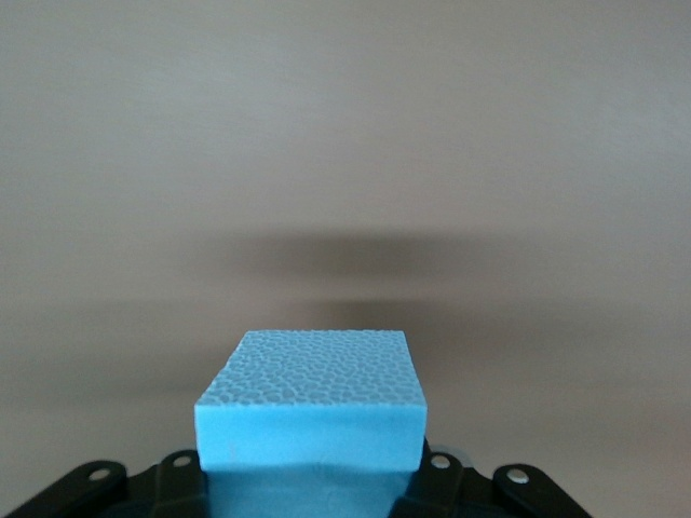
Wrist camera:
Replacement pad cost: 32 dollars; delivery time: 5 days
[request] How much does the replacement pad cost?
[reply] 32 dollars
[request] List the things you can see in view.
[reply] A blue block, black gripper parts with round fasteners, and a plain greyish surface.
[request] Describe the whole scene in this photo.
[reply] A light blue block with a bumpy, pebbled top sits at the bottom centre, between black gripper parts with round metal fasteners. Behind it is a plain, greyish-beige surface with soft, blurry shadows. Nothing else stands out in the view.
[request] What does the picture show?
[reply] It shows a light blue, foam-like block between the black parts of a gripper, in front of a plain greyish surface.
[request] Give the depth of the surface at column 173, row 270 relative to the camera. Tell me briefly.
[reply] The depth is 0.279 m.
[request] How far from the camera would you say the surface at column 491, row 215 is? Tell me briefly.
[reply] I'd estimate 0.293 m.
